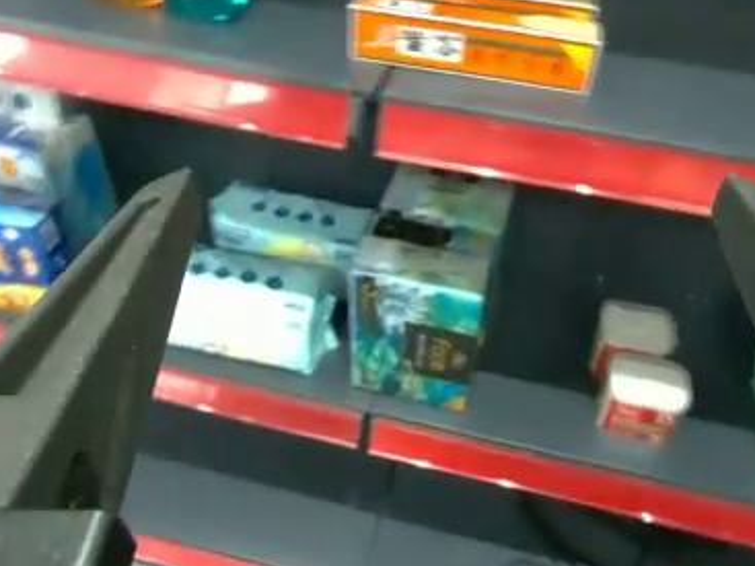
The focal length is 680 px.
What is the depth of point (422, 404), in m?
0.75
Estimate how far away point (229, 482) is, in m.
1.01
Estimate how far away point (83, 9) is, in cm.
56.0
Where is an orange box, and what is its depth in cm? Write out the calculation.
Pixel: (527, 48)
Endpoints: (350, 20), (596, 57)
Size in the image = sqrt((596 - 350)**2 + (57 - 20)**2) = 249 px
Real size ~ 18.7 cm
Distance from the camera = focal length * real size / size in the image = 680 * 18.7 / 249 = 51.1 cm
